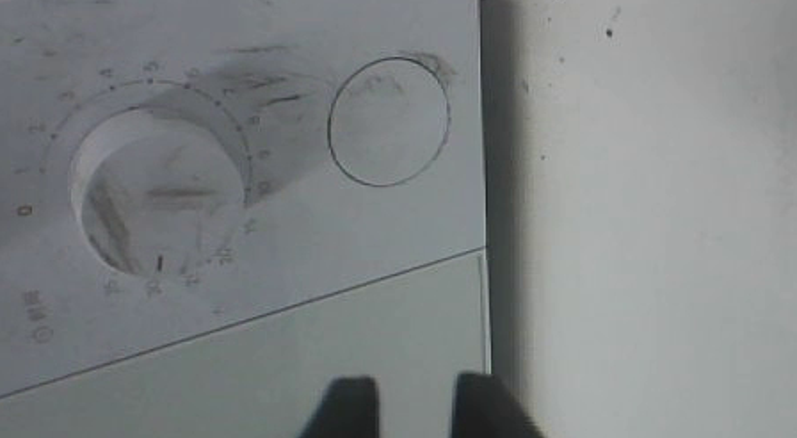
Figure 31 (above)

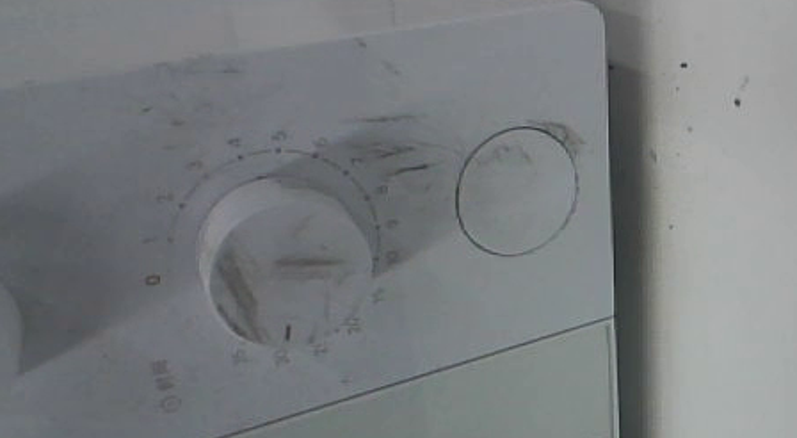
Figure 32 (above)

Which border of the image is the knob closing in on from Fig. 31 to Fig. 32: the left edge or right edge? right edge
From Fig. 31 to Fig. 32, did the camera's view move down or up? up
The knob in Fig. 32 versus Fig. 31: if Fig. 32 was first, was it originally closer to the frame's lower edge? yes
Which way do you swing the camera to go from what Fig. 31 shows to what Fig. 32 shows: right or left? left
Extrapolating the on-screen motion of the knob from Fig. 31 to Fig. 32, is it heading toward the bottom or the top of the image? the bottom
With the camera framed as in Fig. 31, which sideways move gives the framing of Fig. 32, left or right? left
